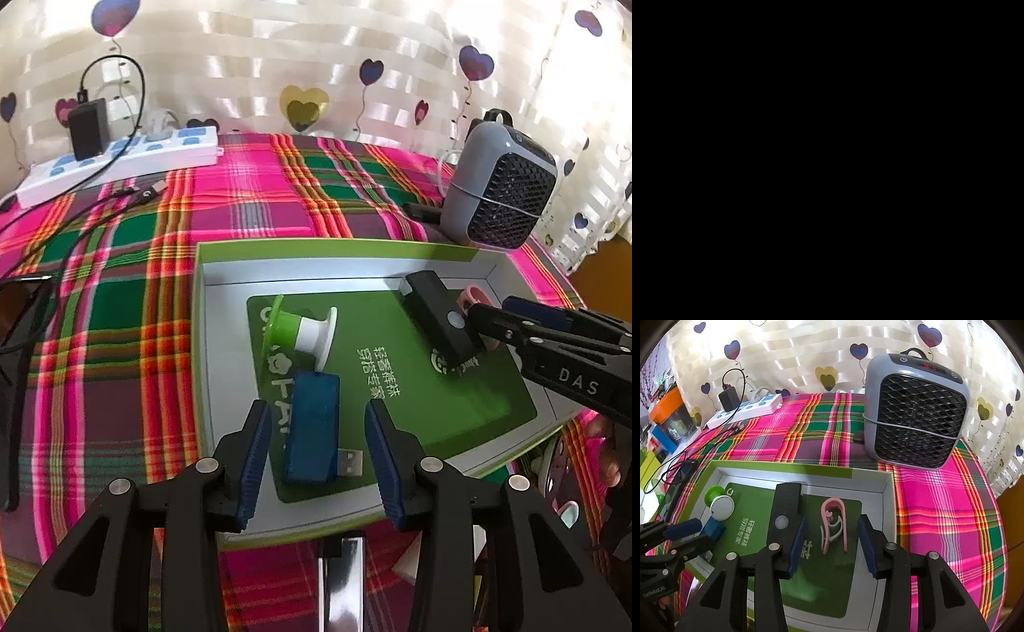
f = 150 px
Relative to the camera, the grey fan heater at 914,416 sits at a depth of 113 millimeters.
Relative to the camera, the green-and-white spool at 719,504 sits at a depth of 130 millimeters.
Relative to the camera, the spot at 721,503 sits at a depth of 133 millimeters.
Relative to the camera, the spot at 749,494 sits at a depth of 165 millimeters.
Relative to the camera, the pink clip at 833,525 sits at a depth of 133 millimeters.
